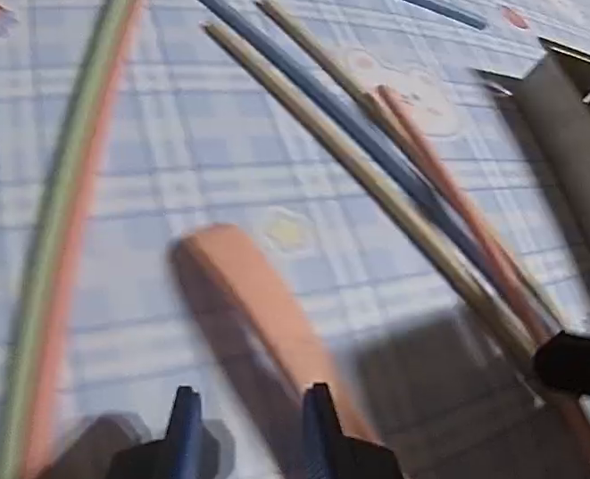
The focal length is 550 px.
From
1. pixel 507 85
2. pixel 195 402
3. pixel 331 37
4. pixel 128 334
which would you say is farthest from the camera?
pixel 507 85

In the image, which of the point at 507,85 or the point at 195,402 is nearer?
the point at 195,402

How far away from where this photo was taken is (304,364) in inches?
6.02

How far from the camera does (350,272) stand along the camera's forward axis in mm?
189

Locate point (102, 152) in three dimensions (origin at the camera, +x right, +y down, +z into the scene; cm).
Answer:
(-6.2, -2.9, 17.1)

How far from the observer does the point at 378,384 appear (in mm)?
172

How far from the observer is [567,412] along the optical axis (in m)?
0.201

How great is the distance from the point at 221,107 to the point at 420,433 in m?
0.136

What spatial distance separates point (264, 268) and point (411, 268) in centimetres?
6.5

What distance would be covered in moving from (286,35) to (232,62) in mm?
39

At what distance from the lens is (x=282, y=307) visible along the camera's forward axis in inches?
6.26

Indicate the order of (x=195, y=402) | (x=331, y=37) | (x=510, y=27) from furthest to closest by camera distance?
(x=510, y=27) > (x=331, y=37) > (x=195, y=402)

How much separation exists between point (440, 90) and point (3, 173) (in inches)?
8.23

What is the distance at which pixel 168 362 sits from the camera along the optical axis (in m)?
0.148

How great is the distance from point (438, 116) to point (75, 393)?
204 millimetres

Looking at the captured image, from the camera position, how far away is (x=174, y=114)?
191 mm

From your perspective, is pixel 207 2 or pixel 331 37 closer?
pixel 207 2

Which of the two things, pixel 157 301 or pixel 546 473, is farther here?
pixel 546 473

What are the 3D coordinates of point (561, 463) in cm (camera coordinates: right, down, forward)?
(10.9, 8.8, 19.0)

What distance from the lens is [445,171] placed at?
0.229 m

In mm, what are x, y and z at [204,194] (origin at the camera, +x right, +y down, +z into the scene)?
(-30, -15, 180)

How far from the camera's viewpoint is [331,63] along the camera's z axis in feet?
0.781

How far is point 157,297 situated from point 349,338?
0.063 metres
